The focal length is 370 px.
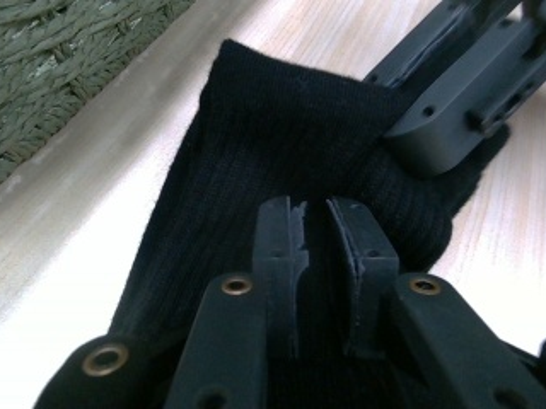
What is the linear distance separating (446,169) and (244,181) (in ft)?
0.159

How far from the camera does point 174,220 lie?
97 millimetres

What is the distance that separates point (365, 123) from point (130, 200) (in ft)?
0.245

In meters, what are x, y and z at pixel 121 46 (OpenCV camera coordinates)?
(-0.054, -0.057, 0.133)

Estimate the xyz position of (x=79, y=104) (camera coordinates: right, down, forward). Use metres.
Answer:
(-0.065, -0.034, 0.125)

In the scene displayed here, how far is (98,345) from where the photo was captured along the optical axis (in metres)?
0.062

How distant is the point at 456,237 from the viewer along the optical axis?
137 millimetres

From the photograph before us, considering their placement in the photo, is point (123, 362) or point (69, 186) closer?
point (123, 362)

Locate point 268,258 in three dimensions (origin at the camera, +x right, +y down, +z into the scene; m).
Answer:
(-0.001, 0.010, 0.072)

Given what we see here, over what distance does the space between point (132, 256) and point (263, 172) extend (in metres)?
0.044

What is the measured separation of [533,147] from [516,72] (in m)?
0.104

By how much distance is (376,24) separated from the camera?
190 millimetres

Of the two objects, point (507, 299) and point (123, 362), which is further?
point (507, 299)

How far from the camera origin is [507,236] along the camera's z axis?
142 millimetres

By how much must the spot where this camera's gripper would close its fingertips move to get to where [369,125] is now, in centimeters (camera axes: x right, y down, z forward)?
(1.3, -2.6, -2.6)

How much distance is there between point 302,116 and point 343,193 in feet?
0.072

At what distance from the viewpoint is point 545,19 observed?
0.082 m

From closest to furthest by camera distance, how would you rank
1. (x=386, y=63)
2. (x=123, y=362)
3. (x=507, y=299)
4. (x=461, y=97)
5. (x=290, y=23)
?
(x=123, y=362)
(x=461, y=97)
(x=386, y=63)
(x=507, y=299)
(x=290, y=23)

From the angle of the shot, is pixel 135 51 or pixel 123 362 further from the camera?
pixel 135 51

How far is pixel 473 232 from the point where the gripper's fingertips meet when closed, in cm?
7.1

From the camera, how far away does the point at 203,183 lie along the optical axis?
0.094m

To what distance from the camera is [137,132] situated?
0.129 m

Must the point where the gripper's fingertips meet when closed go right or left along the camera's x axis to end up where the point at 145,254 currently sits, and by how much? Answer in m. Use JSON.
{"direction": "left", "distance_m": 0.043}

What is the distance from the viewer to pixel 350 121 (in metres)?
0.088

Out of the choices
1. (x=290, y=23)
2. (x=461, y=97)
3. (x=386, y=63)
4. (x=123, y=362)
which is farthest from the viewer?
(x=290, y=23)

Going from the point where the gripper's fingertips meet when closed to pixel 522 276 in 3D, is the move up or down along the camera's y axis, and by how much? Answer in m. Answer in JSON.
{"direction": "down", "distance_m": 0.019}
